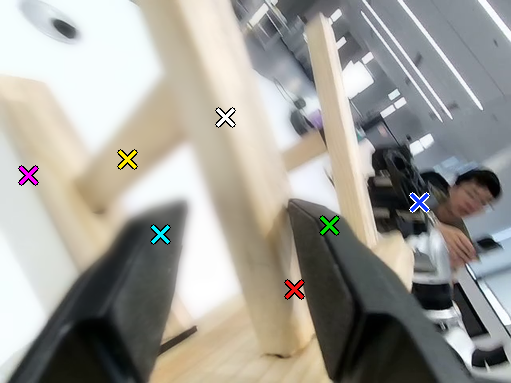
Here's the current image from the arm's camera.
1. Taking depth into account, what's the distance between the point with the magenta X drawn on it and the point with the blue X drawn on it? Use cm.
36.3 cm
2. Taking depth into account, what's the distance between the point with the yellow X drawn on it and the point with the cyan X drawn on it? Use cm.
8.5 cm
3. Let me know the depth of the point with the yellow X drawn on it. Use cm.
13.6 cm
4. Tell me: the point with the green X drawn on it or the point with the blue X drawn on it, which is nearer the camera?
the point with the green X drawn on it
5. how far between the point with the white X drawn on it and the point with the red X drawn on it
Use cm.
6.8 cm
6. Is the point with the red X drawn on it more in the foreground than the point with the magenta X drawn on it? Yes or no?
yes
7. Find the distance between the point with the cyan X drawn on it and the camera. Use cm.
7.2 cm
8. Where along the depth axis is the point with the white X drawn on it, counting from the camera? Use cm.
8.6 cm
